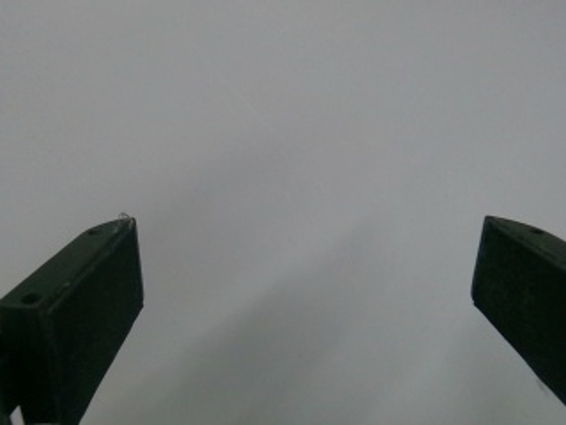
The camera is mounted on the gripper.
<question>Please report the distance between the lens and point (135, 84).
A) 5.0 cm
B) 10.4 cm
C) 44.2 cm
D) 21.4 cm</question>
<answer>D)</answer>
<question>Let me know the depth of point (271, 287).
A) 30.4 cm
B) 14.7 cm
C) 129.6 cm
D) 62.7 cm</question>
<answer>B)</answer>
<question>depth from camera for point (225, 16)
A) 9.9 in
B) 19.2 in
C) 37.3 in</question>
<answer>A)</answer>
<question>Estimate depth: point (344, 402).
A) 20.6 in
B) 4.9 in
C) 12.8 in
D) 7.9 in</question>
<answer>B)</answer>
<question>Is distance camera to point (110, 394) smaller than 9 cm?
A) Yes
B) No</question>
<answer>B)</answer>
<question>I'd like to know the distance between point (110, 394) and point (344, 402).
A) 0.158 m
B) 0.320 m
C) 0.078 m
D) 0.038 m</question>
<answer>C)</answer>
